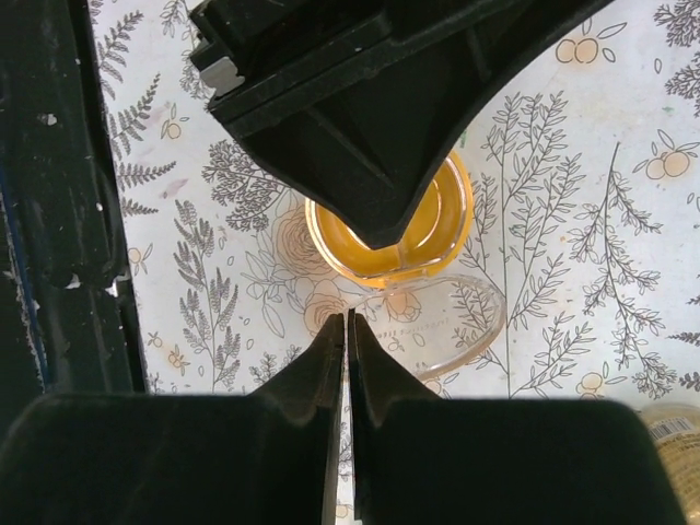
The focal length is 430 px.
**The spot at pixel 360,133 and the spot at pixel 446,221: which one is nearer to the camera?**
spot at pixel 360,133

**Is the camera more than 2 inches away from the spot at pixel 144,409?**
no

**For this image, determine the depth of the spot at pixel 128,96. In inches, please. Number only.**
8.6

